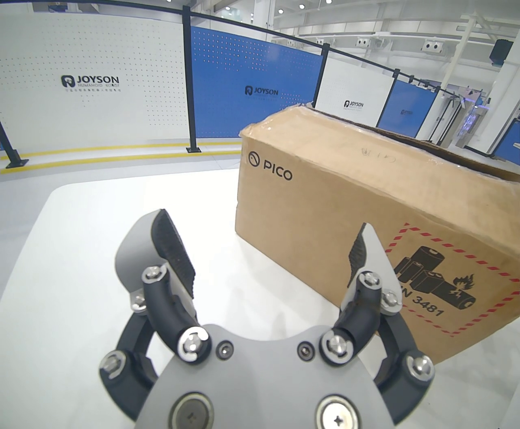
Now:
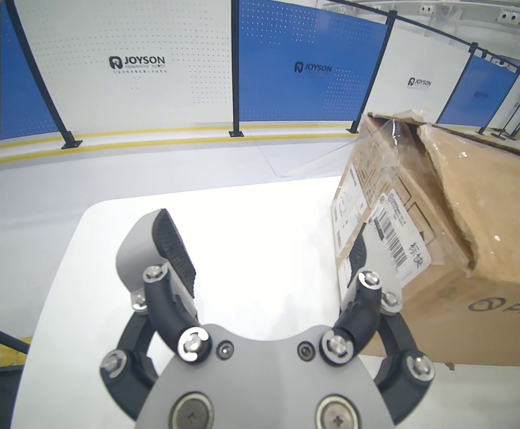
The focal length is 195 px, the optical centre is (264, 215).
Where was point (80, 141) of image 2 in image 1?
[26, 160]
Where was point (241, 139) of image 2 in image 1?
[198, 154]
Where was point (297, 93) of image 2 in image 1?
[249, 113]
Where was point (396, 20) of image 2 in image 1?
[329, 52]
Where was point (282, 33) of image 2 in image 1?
[232, 61]
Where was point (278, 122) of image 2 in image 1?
[234, 139]
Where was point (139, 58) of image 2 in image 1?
[92, 77]
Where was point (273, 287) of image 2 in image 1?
[212, 232]
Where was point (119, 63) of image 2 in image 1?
[72, 82]
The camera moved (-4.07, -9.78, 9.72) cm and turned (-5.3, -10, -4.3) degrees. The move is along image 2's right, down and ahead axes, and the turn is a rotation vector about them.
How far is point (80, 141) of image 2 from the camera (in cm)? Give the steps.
Match in image 1: (26, 160)
Lens distortion: too large to triangulate
Estimated depth ~ 158.8 cm
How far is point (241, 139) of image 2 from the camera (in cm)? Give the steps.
Match in image 1: (198, 154)
Lens distortion: small
Without the rotation = (198, 154) rotated by (5.3, 10, 4.3) degrees = (238, 133)
Disparity in y = 133 - 139 = -6 px, too small to triangulate
Estimated depth ~ 199.7 cm
